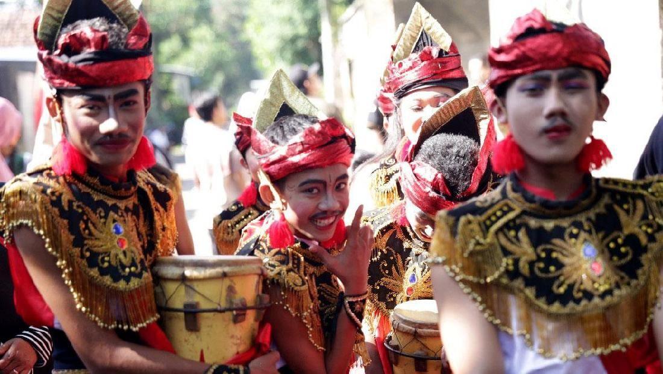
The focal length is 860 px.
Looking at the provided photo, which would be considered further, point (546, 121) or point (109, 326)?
point (109, 326)

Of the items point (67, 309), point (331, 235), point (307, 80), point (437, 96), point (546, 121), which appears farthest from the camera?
point (307, 80)

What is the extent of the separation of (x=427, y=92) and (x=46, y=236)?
9.45 feet

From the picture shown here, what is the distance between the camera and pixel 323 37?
3484cm

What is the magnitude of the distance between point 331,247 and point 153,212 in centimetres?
80

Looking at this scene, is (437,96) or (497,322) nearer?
(497,322)

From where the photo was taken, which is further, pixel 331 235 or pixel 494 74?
pixel 331 235

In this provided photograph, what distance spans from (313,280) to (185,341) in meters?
0.67

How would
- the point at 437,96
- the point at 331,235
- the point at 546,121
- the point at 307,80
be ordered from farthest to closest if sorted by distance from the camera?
the point at 307,80, the point at 437,96, the point at 331,235, the point at 546,121

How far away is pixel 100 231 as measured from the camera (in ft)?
10.5

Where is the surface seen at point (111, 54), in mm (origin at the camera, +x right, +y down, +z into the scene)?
(-826, -498, 3252)

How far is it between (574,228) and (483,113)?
1971 millimetres

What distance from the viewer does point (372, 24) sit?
1486cm

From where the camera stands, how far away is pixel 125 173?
3473mm

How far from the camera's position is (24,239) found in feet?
10.2

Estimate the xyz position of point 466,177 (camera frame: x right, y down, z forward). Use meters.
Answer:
(0.65, -0.05, 4.20)

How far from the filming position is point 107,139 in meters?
3.24

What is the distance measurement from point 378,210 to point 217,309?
5.44ft

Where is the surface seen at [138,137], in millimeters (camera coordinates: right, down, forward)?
(-751, -191, 3369)

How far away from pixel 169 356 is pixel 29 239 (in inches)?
25.9

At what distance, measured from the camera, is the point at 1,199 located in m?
3.13

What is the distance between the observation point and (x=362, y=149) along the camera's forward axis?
7.95 m

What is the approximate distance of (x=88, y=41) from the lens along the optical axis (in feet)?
10.6
